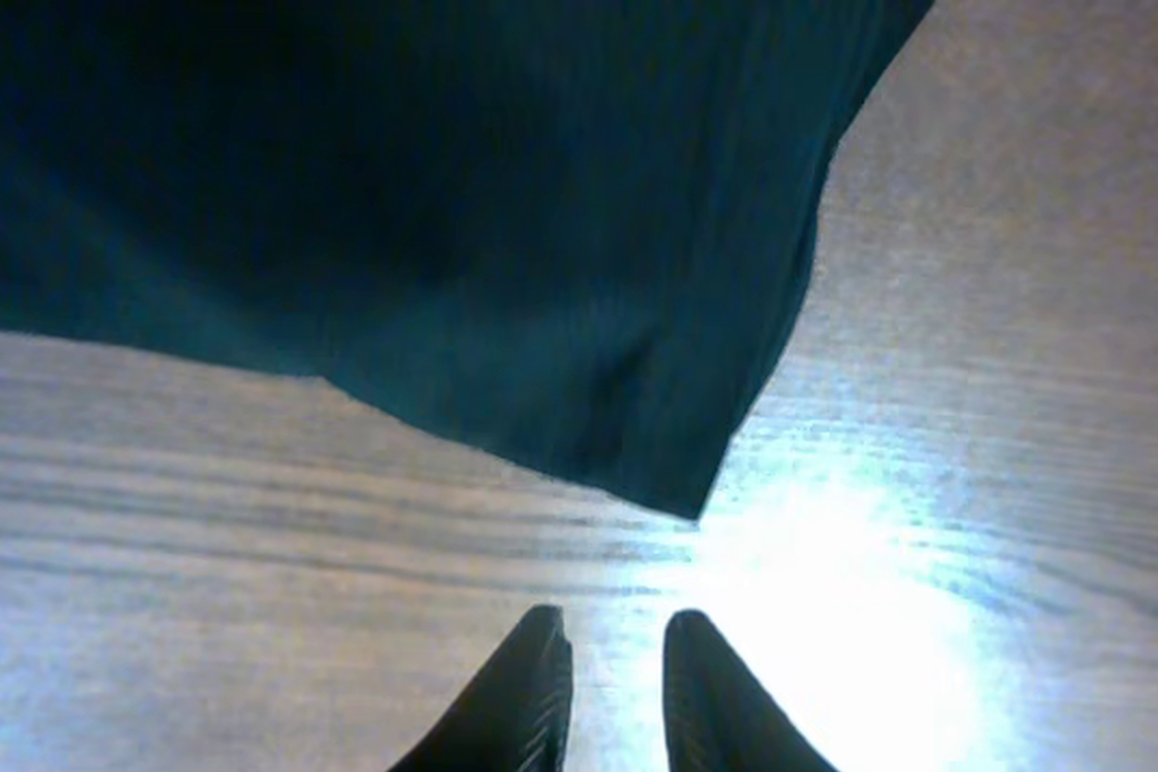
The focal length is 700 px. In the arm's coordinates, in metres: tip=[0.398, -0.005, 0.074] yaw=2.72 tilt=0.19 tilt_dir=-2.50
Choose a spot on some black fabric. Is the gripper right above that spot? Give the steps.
Black fabric: at (456, 206)
Going straight down, the gripper lands at: (586, 441)
Gap right in the picture ~ -0.029 m
Gap up in the picture ~ 0.056 m
Picture right, in the arm's axes = (cos(yaw), sin(yaw)) = (cos(2.72), sin(2.72)) = (-0.912, 0.409)
Picture up, in the arm's axes = (-sin(yaw), cos(yaw)) = (-0.409, -0.912)
Move = gap right * picture right + gap up * picture up = -0.029 * (-0.912, 0.409) + 0.056 * (-0.409, -0.912) = (0.004, -0.063) m
New position = tip + move = (0.398, -0.005) + (0.004, -0.063) = (0.402, -0.068) m
Distance to move = sqrt(0.004**2 + (-0.063)**2) = 0.063 m
Lined up (within 0.02 m)? 0.063 >= 0.02, so no
